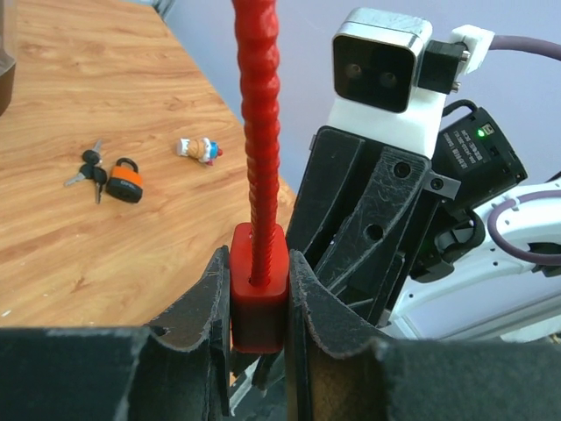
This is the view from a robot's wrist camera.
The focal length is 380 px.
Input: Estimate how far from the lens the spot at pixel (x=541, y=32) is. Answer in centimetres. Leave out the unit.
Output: 62.4
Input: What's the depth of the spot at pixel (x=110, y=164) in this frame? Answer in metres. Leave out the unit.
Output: 0.528
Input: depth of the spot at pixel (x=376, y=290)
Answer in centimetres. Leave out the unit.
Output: 19.5
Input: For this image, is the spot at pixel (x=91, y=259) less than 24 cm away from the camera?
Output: no
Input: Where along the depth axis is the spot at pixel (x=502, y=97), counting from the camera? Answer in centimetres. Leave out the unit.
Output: 67.5
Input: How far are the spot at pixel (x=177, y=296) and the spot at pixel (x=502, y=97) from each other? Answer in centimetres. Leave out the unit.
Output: 63.5
